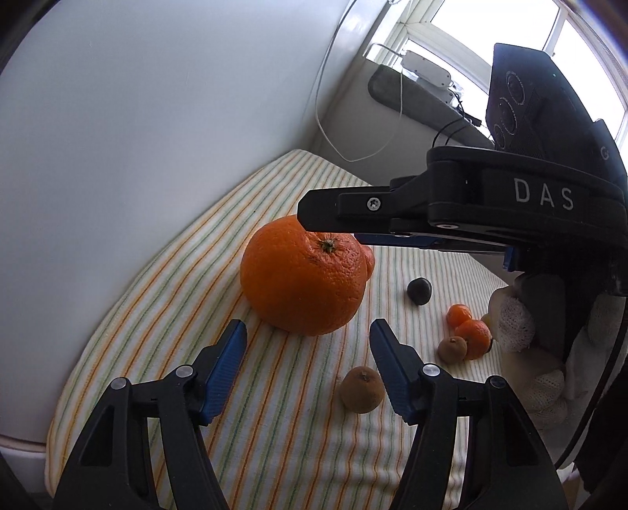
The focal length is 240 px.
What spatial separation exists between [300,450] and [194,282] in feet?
0.376

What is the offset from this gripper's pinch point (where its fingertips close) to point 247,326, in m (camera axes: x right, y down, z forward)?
(-0.035, 0.003, 0.003)

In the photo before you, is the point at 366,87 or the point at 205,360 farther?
the point at 366,87

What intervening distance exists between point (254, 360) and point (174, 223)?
10.6cm

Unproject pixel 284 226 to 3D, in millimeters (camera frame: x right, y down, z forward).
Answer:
(-13, -18, 127)

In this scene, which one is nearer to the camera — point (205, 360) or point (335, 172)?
point (205, 360)

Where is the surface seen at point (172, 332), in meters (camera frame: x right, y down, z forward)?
(-0.074, 0.039, 0.112)

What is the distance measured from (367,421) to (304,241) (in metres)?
0.112

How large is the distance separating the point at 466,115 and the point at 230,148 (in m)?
0.565

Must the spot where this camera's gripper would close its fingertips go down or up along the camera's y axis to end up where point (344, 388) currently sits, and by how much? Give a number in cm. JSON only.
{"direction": "down", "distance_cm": 3.6}

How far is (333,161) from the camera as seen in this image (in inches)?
19.61

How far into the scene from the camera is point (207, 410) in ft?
0.199

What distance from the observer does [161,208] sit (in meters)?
0.124

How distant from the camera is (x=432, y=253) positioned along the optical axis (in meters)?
0.282

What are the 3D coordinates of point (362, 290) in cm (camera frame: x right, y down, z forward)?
(2.9, 1.6, 13.1)

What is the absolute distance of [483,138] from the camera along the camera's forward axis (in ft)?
1.189

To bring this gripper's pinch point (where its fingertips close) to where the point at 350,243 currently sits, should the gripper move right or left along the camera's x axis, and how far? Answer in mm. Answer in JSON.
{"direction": "right", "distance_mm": 24}

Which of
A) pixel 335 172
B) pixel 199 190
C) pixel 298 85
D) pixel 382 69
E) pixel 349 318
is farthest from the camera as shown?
pixel 382 69

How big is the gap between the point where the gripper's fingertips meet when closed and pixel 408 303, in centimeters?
11.5

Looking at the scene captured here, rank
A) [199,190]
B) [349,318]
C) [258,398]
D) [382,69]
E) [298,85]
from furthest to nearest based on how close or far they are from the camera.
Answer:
1. [382,69]
2. [298,85]
3. [199,190]
4. [349,318]
5. [258,398]

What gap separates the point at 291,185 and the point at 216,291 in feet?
0.510

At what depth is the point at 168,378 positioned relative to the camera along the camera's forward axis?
2.61 inches

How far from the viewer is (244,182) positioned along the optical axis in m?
0.227

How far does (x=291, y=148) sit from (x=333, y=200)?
277mm

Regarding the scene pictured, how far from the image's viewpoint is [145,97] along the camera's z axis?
0.064 metres

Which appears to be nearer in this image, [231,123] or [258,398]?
[258,398]

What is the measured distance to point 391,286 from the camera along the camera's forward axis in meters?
0.209
